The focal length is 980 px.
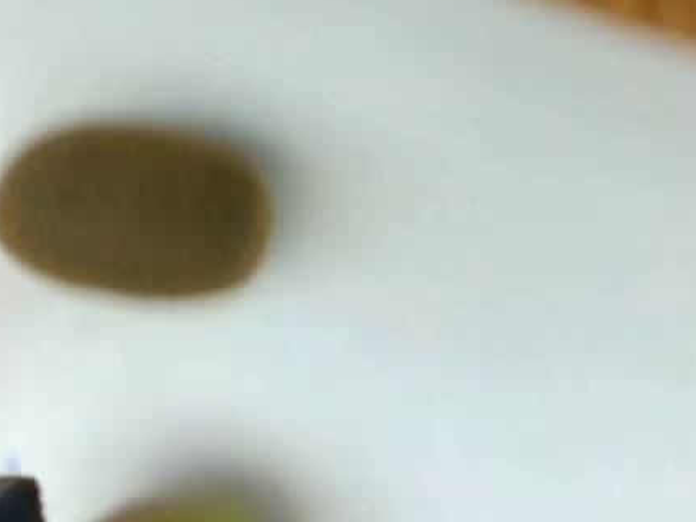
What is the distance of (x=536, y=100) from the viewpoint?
0.302 meters

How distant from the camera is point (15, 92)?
12.27 inches

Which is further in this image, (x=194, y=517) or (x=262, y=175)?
(x=262, y=175)

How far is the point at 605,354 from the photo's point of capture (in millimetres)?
308

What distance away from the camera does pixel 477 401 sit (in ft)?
1.022

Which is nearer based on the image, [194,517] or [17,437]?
[194,517]

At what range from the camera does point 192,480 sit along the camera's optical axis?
31.7cm

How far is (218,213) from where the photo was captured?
10.89 inches

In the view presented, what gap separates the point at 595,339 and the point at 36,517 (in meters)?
0.221

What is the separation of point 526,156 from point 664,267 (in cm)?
5.5

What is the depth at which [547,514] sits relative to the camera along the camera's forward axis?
31.4cm

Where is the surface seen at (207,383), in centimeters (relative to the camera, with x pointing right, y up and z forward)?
(-4.4, -3.9, 31.4)

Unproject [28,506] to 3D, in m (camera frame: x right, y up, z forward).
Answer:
(-0.037, -0.028, 0.116)

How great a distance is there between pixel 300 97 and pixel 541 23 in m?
0.077

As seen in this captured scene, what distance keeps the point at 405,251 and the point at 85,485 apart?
0.126m

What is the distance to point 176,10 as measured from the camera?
0.307m

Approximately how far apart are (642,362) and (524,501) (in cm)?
5.8

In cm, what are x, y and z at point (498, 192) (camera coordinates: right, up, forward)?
(4.7, 2.1, 30.5)

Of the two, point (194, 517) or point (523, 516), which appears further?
point (523, 516)

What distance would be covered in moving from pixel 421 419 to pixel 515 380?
0.105ft

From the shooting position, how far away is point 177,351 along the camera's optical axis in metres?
0.313
